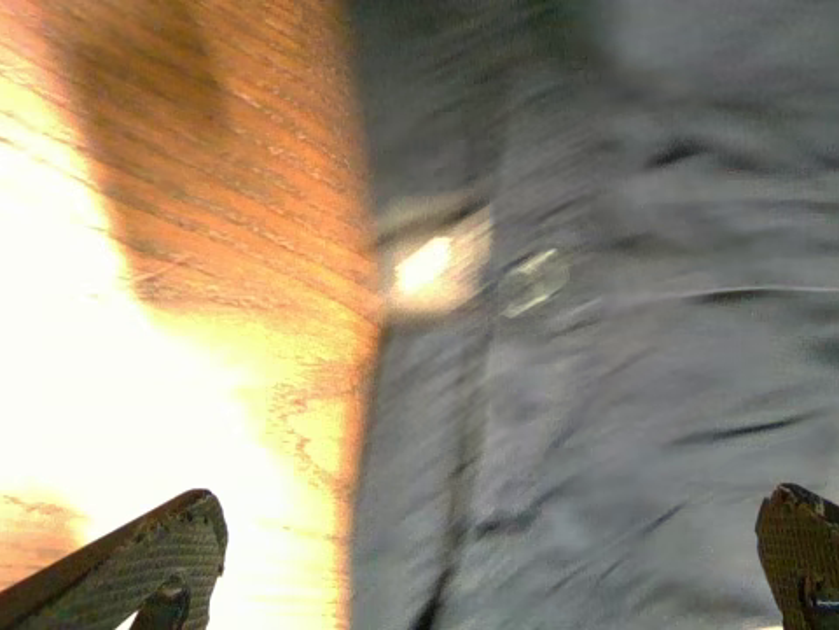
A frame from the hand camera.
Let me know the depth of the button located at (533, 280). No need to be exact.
The depth is 22 cm.

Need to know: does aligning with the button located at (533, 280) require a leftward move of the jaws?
nope

